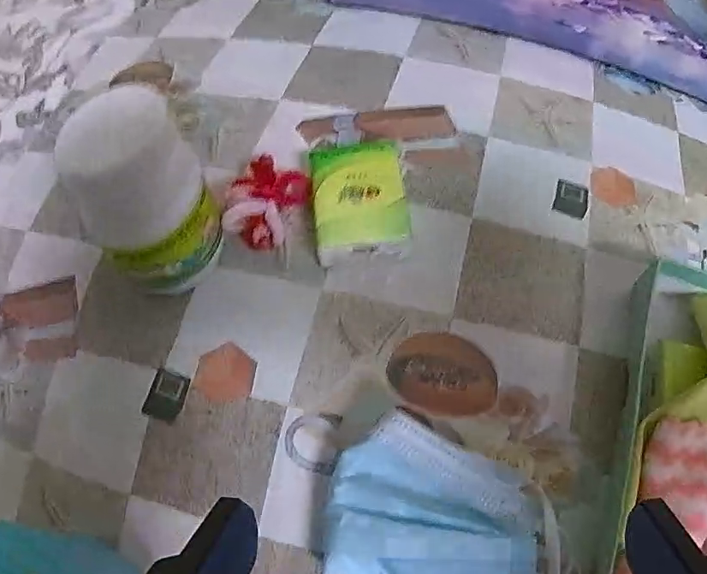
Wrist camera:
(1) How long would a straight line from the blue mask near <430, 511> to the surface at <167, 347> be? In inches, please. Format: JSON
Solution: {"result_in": 6.0}
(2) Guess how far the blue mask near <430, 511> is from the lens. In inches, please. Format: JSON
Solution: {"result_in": 7.7}
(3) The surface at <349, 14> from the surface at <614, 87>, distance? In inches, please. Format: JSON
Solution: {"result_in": 8.1}
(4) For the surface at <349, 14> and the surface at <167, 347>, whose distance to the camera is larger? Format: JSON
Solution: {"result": "surface at <349, 14>"}
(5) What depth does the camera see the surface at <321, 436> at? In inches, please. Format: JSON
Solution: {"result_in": 9.2}
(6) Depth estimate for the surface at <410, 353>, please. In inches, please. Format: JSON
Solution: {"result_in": 9.8}
